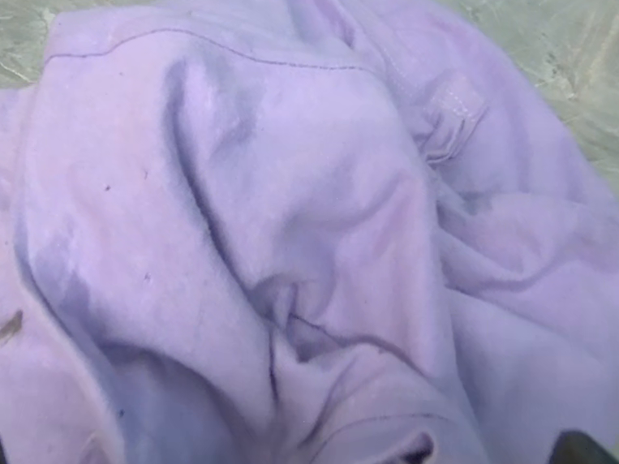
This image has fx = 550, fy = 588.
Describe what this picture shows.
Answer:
A rumpled, stitched lavender garment or cloth with a few dark specks lies on a greyish-green surface.
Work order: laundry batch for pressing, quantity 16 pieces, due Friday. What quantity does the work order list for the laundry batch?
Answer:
The work order lists 16 pieces.
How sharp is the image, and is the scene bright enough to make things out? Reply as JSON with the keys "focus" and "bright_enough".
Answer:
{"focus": "slightly soft", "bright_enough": true}
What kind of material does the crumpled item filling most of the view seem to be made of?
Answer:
It seems to be made of soft woven fabric, possibly cotton.
please estimate depth for the spot at pixel x=190, y=60
Roughly is fine.
Answer:
Around 152 millimeters.
